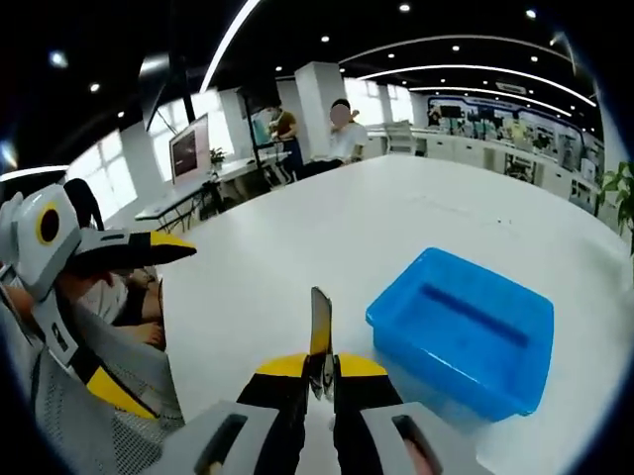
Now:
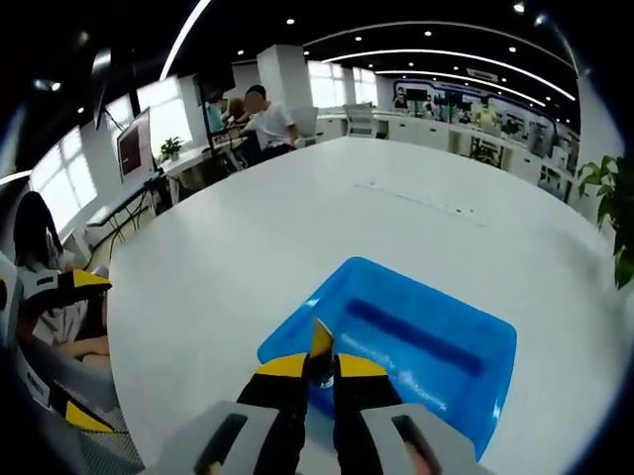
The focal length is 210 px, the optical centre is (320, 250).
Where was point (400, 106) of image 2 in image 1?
[435, 123]
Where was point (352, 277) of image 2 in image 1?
[427, 265]
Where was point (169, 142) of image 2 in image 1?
[213, 152]
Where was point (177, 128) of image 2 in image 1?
[220, 139]
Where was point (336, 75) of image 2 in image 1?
[372, 93]
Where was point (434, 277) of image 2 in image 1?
hidden
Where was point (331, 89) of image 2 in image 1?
[368, 107]
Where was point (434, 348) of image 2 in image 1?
[490, 326]
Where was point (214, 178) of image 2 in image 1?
[258, 190]
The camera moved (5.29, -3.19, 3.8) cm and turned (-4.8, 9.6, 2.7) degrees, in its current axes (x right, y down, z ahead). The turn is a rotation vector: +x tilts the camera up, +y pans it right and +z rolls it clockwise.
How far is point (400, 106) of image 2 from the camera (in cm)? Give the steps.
In image 1: (435, 123)
Lens distortion: too large to triangulate
Depth by eye ≈ 396.0 cm
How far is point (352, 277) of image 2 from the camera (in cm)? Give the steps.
In image 1: (427, 265)
Lens distortion: too large to triangulate
Depth by eye ≈ 19.2 cm
